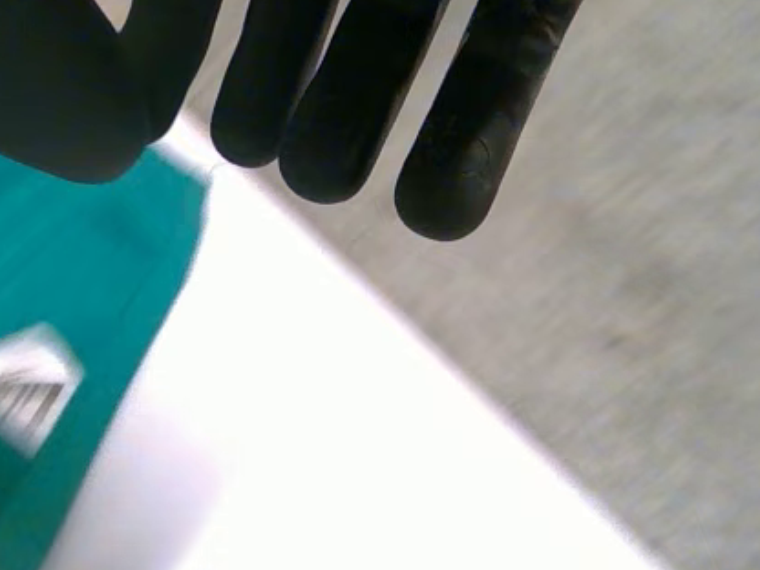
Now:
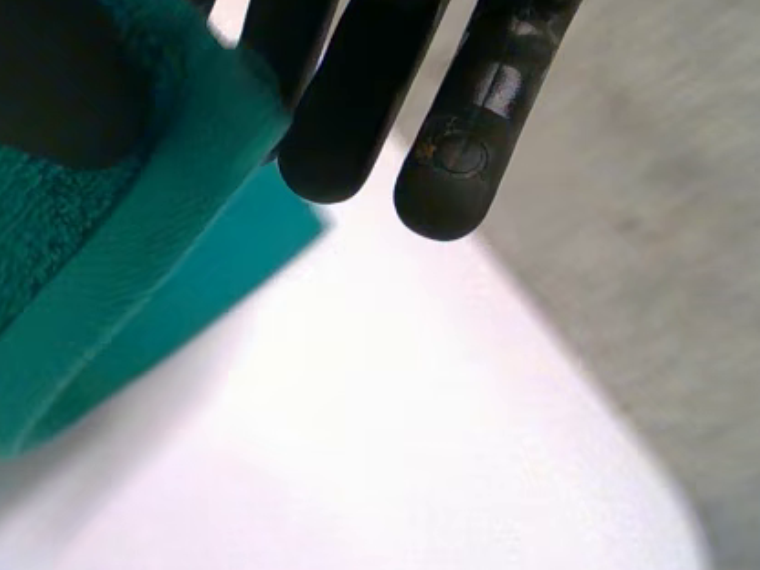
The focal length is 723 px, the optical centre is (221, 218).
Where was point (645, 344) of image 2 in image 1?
[660, 469]
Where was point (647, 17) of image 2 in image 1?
[587, 132]
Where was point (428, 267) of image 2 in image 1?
[410, 418]
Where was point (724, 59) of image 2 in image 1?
[671, 164]
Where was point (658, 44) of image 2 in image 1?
[603, 157]
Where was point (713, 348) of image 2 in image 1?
[733, 465]
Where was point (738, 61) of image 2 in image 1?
[685, 164]
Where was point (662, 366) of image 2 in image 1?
[683, 491]
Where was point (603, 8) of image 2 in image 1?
[542, 128]
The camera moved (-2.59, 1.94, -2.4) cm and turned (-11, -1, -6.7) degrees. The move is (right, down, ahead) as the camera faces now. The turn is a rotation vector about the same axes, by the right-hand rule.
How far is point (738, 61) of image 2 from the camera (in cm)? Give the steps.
In image 1: (685, 164)
Lens distortion: too large to triangulate
Depth by eye ≈ 53.3 cm
